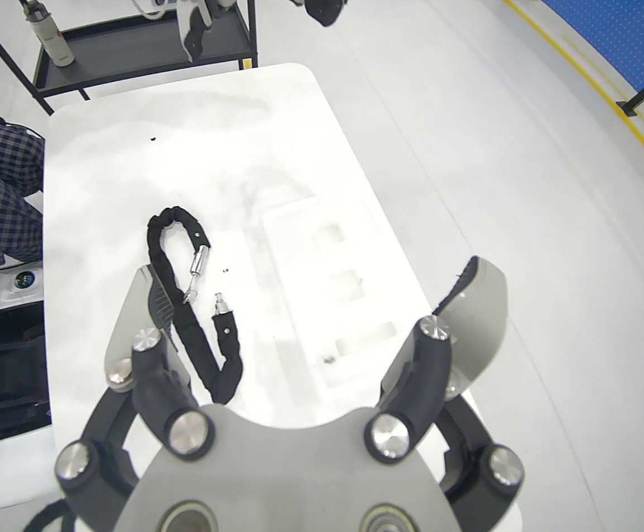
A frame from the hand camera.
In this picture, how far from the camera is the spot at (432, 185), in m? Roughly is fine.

1.33 m

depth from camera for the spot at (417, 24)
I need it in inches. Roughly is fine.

71 in

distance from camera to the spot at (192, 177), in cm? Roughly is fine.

48 cm

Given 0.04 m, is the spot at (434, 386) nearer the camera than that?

no

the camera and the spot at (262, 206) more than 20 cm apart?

yes

